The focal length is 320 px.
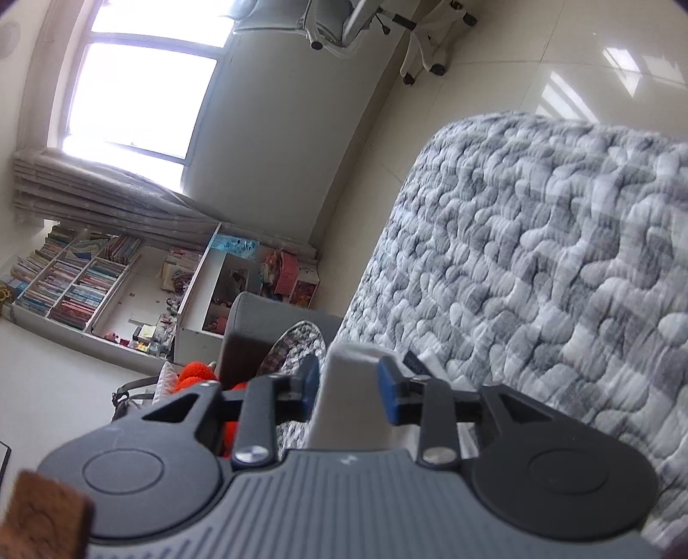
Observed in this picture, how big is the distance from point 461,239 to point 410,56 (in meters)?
1.627

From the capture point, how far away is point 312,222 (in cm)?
220.8

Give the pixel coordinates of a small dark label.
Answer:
(413, 360)

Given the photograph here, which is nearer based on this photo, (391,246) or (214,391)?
(214,391)

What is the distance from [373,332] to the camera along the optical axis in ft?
0.988

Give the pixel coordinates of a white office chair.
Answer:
(360, 24)

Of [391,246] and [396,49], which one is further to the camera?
[396,49]

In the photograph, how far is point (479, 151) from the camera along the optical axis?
217 millimetres

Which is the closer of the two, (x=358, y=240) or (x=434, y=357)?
(x=434, y=357)

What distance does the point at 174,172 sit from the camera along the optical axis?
1866 mm

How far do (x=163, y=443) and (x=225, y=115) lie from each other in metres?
2.143

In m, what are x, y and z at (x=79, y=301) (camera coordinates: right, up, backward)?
(-1.454, -0.090, -1.293)

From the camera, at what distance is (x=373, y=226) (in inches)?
58.76

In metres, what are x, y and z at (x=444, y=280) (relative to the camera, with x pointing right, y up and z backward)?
(0.071, 0.003, -0.224)

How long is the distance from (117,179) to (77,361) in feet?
3.926

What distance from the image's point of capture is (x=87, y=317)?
4.132 feet

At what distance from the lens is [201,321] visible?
4.306ft

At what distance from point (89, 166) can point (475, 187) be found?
7.726 ft

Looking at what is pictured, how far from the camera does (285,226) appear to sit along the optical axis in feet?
7.209
